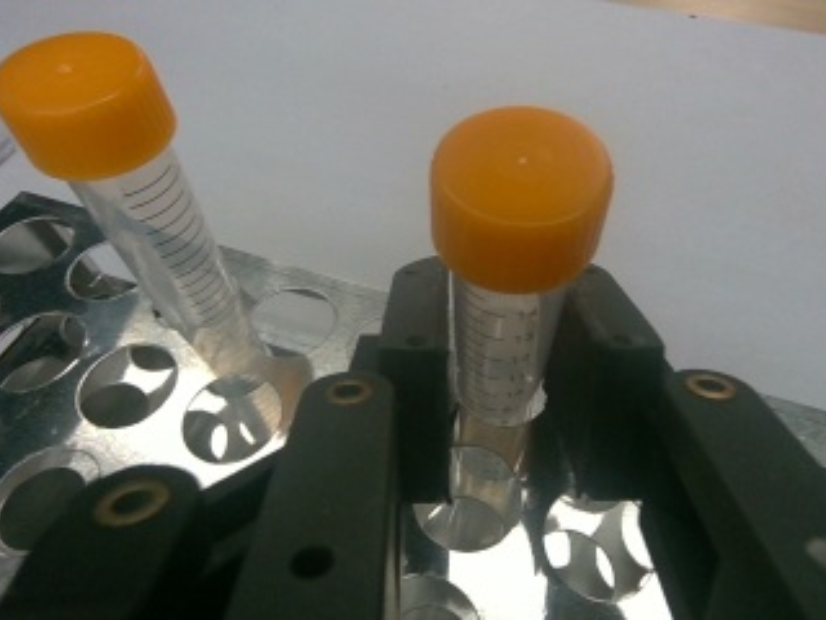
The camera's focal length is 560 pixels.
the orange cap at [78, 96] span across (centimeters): 2.0
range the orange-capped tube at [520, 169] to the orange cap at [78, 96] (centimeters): 6.1
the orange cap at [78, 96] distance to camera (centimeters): 7.4
